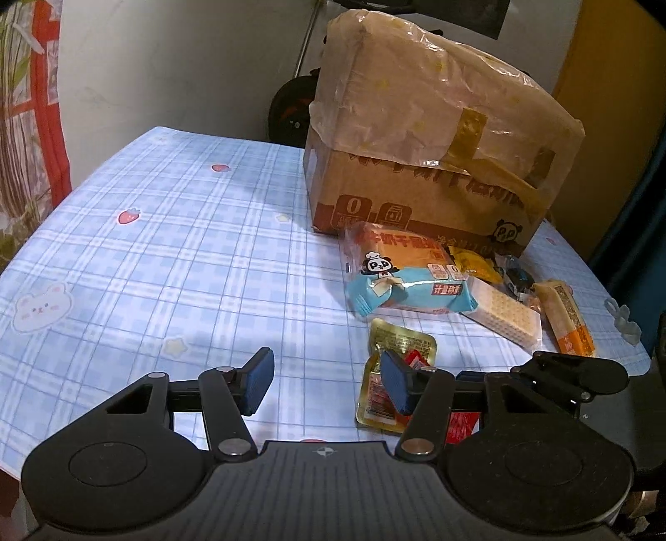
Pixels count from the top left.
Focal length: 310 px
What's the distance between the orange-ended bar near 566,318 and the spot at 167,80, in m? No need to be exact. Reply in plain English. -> The orange-ended bar near 566,318 and the spot at 167,80 are 1.29 m apart.
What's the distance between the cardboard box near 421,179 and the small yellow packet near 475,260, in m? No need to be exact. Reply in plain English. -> The cardboard box near 421,179 and the small yellow packet near 475,260 are 0.12 m apart.
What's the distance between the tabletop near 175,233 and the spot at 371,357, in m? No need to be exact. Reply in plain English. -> The tabletop near 175,233 and the spot at 371,357 are 0.21 m apart.
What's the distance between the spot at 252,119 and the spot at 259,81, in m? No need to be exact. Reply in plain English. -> The spot at 252,119 and the spot at 259,81 are 0.20 m apart.
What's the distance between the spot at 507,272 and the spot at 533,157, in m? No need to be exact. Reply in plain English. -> The spot at 507,272 and the spot at 533,157 are 0.14 m apart.
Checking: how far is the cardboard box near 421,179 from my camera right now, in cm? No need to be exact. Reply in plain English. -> The cardboard box near 421,179 appears at a camera distance of 28 cm.
